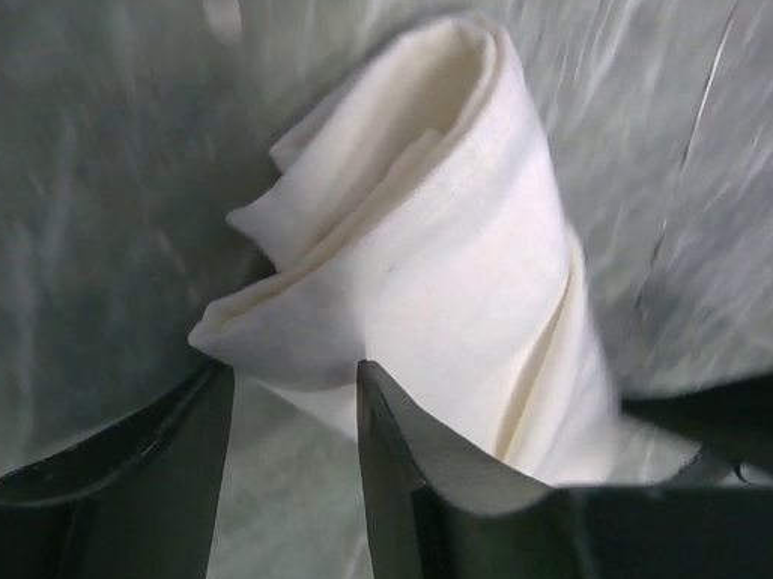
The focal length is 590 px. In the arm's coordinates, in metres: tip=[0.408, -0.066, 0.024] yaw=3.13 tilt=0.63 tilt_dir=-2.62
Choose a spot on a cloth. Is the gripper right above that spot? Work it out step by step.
Cloth: at (412, 229)
Spot straight below the gripper: (291, 369)
Gap right in the image: about 0.031 m
Gap up in the image: about 0.033 m
Image right, in the arm's axes = (cos(yaw), sin(yaw)) = (cos(3.13), sin(3.13)) = (-1.000, 0.012)
Image up, in the arm's axes = (-sin(yaw), cos(yaw)) = (-0.012, -1.000)
Move = gap right * image right + gap up * image up = 0.031 * (-1.000, 0.012) + 0.033 * (-0.012, -1.000) = (-0.031, -0.033) m
Goal = tip + move = (0.408, -0.066) + (-0.031, -0.033) = (0.377, -0.099) m
Distance to move = sqrt((-0.031)^2 + (-0.033)^2) = 0.045 m
Lined up (within 0.02 m)? 0.045 >= 0.02, so no
